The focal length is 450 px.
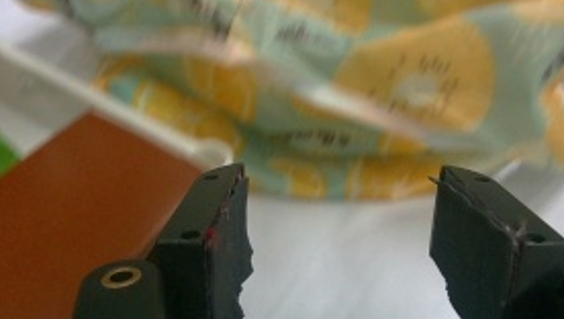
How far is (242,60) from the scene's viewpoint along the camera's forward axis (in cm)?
14.0

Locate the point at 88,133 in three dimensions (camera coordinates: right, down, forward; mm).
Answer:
(-57, -7, 133)

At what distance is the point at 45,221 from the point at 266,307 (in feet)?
0.269

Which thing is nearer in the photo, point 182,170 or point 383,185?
point 182,170

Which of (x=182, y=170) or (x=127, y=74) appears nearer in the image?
(x=182, y=170)

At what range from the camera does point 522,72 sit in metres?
0.122

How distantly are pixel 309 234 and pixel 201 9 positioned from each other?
0.313 feet

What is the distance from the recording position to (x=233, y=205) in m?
0.086

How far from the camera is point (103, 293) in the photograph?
0.061m

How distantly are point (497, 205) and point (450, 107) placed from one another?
71 millimetres

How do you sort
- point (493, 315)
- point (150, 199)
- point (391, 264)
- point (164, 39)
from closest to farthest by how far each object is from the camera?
point (493, 315) < point (150, 199) < point (164, 39) < point (391, 264)

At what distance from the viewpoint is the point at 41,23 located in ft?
0.874

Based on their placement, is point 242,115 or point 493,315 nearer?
point 493,315

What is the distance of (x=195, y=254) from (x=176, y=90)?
12.6cm

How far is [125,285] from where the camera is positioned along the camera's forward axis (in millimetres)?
62

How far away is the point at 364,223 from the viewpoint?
18.8cm

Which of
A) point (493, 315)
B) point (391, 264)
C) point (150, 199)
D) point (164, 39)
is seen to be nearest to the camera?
point (493, 315)

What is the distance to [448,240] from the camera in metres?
0.075

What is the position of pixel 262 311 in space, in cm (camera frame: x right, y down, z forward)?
(-0.7, 5.6, 16.0)

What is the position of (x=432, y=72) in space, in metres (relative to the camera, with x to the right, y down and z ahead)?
(0.043, -0.025, 0.127)

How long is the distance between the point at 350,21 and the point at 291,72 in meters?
0.032

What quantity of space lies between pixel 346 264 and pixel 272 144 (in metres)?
0.058

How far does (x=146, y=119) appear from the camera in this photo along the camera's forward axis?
0.553ft
